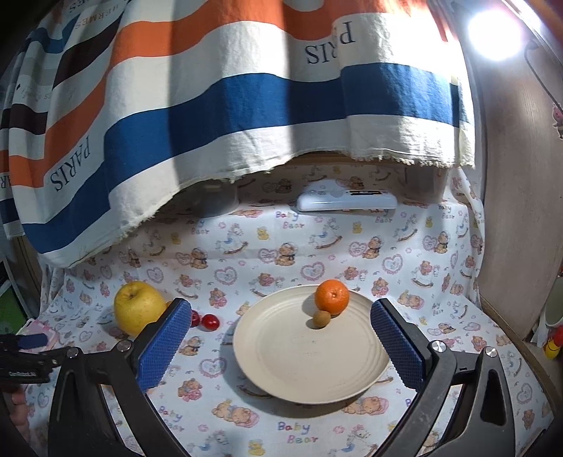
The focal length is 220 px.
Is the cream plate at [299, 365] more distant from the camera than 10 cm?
yes
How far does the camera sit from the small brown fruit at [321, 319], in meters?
0.265
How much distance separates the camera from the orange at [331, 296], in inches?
10.9
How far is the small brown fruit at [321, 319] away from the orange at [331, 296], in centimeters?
3.4
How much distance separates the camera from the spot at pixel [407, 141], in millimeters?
191
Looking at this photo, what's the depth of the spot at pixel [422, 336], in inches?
2.6
